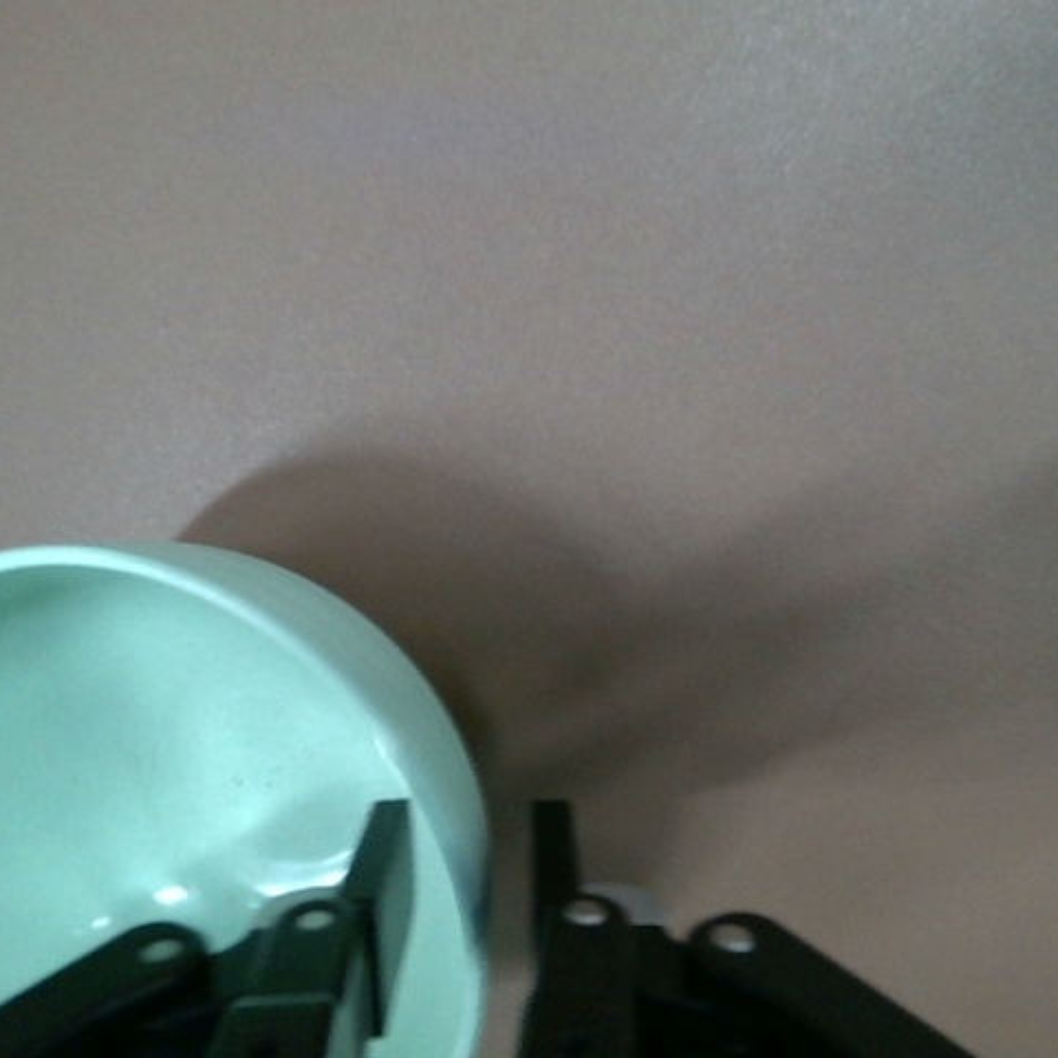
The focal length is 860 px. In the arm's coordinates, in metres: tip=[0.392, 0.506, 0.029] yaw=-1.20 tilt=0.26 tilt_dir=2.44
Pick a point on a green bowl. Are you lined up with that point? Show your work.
Green bowl: pixel (89, 743)
Spot straight below the gripper: (512, 759)
Error right in the image ≈ -0.092 m
Error up in the image ≈ 0.007 m
Image right, in the arm's axes = (cos(yaw), sin(yaw)) = (cos(-1.20), sin(-1.20)) = (0.362, -0.932)
Image up, in the arm's axes = (-sin(yaw), cos(yaw)) = (0.932, 0.362)
Move = error right · image right + error up · image up = -0.092 · (0.362, -0.932) + 0.007 · (0.932, 0.362) = (-0.027, 0.088) m
Goal = tip + move = (0.392, 0.506) + (-0.027, 0.088) = (0.365, 0.594) m
Length of the move = √((-0.027)² + 0.088²) = 0.092 m
Lined up (within 0.02 m)? 0.092 ≥ 0.02, so no
